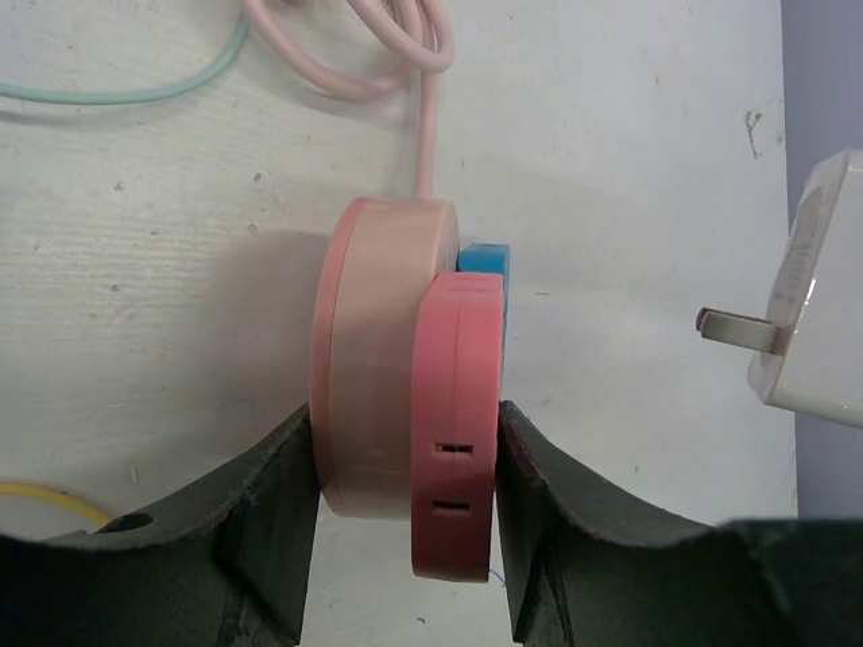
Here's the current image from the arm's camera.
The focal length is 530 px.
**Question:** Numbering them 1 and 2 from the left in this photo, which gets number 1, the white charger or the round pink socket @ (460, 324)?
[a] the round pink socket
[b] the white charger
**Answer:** a

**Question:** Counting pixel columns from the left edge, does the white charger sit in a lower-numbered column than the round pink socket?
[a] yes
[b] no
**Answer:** b

